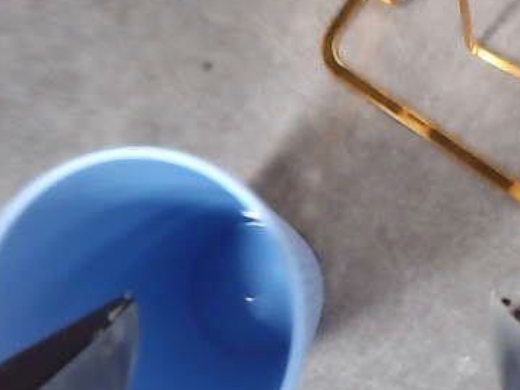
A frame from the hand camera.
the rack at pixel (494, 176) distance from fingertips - 0.132 m
